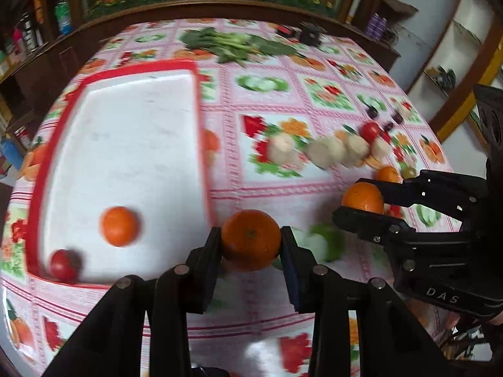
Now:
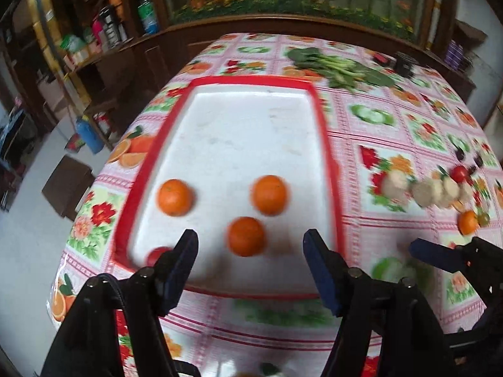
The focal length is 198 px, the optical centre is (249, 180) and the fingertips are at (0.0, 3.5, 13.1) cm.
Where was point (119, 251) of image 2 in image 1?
[32, 263]
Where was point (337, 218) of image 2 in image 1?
[207, 194]
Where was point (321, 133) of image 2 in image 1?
[196, 109]
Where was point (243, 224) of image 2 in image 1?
[110, 213]
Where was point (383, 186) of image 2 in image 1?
[270, 153]
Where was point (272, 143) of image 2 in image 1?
[149, 128]
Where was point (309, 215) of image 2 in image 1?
[182, 194]
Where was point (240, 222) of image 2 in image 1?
[109, 212]
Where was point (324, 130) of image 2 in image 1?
[200, 105]
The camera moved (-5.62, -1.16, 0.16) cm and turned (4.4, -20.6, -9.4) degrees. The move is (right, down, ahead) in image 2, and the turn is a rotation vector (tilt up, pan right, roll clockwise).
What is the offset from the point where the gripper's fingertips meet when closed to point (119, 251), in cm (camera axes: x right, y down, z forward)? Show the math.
Same point in image 1: (32, 263)
Lens distortion: too large to triangulate
Depth ≈ 15.1 cm
Right of the camera ≈ -12.4 cm
Down from the camera ≈ 6.8 cm
Offset = (right, down, depth) − fingertips = (-12.4, 6.8, 15.1) − (0.0, 3.5, 13.1) = (-12.4, 3.3, 2.0) cm
Between the fingers? no
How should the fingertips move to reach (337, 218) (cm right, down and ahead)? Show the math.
Same point in image 1: (207, 194)
Lens distortion: too large to triangulate
Depth ≈ 15.8 cm
Right of the camera ≈ 7.6 cm
Down from the camera ≈ 3.3 cm
Offset = (right, down, depth) − fingertips = (7.6, 3.3, 15.8) − (0.0, 3.5, 13.1) = (7.6, -0.2, 2.7) cm
Between the fingers? no
